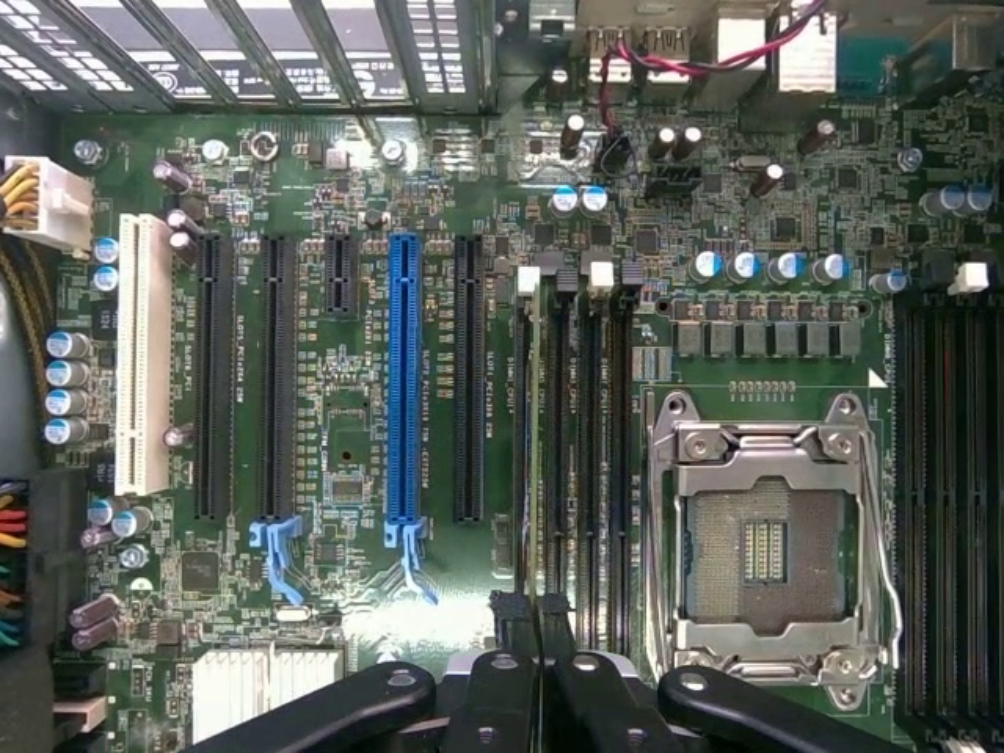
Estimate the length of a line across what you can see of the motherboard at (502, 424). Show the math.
True span ≈ 26.7 cm
Edge pixels: (59, 429), (892, 421)
Apparent span = √((892 − 59)² + (429 − 421)²) = 833 px
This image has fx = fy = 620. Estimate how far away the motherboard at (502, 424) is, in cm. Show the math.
Depth = focal length × true span / apparent span = 620 × 26.7 / 833 = 19.9 cm
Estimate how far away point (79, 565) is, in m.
0.19
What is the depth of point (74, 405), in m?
0.19
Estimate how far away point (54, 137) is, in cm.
20.1
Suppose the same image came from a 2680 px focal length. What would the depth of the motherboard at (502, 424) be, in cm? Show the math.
Depth = focal length × true span / apparent span = 2680 × 26.7 / 833 = 85.9 cm
